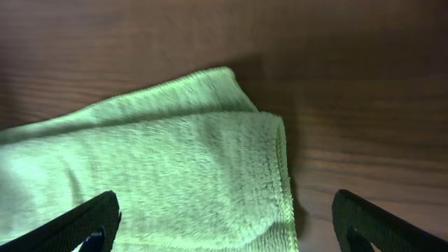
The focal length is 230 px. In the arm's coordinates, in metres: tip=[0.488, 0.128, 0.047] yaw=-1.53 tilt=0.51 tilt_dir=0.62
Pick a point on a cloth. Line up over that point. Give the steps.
Cloth: at (175, 144)
Spot straight below the gripper: (242, 183)
Gap right in the picture: about -0.044 m
Gap up in the picture: about 0.022 m
Picture right, in the arm's axes = (cos(yaw), sin(yaw)) = (cos(-1.53), sin(-1.53)) = (0.041, -0.999)
Picture up, in the arm's axes = (-sin(yaw), cos(yaw)) = (0.999, 0.041)
Move = gap right * picture right + gap up * picture up = -0.044 * (0.041, -0.999) + 0.022 * (0.999, 0.041) = (0.020, 0.045) m
New position = tip + move = (0.488, 0.128) + (0.020, 0.045) = (0.508, 0.173) m
Length of the move = sqrt(0.020^2 + 0.045^2) = 0.049 m
Already lined up (within 0.02 m)? 0.049 >= 0.02, so no
